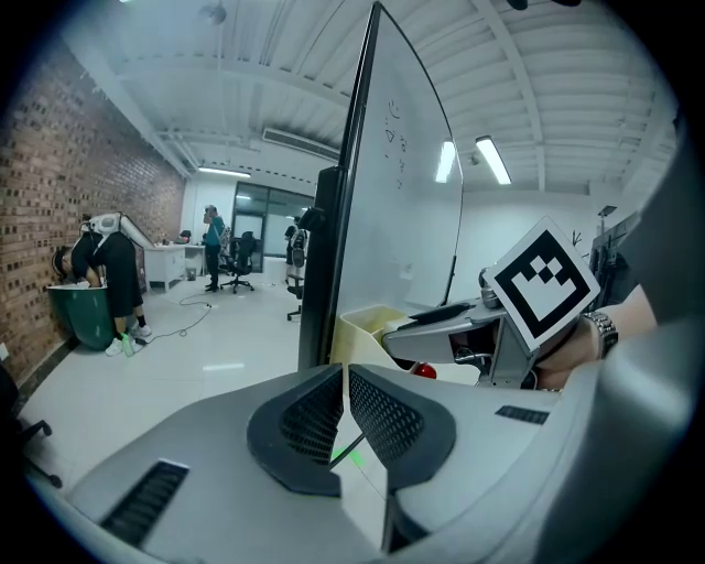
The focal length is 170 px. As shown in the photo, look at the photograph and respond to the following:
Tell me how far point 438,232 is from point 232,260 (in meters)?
3.64

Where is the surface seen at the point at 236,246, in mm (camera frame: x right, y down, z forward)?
(-2414, -726, 3074)

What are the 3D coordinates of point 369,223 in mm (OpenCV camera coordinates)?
(26, -78, 216)

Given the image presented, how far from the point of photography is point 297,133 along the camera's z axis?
2241 millimetres

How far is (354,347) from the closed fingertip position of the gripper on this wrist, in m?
0.08

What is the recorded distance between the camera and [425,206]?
0.39 meters

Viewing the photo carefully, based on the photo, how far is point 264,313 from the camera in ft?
7.35

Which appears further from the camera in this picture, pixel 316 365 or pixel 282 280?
pixel 282 280

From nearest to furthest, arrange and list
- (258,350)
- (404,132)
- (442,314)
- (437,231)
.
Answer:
(442,314) → (404,132) → (437,231) → (258,350)

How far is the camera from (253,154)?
2766mm

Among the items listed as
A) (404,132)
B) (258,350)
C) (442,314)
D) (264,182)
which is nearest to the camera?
(442,314)

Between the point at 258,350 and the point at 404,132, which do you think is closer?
the point at 404,132

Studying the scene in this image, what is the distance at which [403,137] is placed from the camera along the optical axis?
0.24 m

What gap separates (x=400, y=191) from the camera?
0.27 meters

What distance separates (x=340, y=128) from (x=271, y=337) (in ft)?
10.49

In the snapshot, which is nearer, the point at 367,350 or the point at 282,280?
the point at 367,350

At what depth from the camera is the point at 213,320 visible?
1.72 m

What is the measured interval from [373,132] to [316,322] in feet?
0.84

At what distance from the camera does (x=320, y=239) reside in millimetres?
163

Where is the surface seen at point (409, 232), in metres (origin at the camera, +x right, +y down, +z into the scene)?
(0.123, -0.100, 0.330)

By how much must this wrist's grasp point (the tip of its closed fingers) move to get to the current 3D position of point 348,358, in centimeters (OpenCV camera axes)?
(-1.0, 4.1, 8.0)

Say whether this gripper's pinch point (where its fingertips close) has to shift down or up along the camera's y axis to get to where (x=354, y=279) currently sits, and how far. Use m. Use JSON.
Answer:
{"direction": "up", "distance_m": 0.055}

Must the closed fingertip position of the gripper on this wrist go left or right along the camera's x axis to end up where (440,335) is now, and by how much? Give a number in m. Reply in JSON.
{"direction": "right", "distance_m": 0.069}

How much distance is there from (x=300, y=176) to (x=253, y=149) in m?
1.52

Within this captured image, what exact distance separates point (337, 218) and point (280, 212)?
4.68 m

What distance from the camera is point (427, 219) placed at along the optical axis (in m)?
0.42

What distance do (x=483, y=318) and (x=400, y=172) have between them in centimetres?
26.2
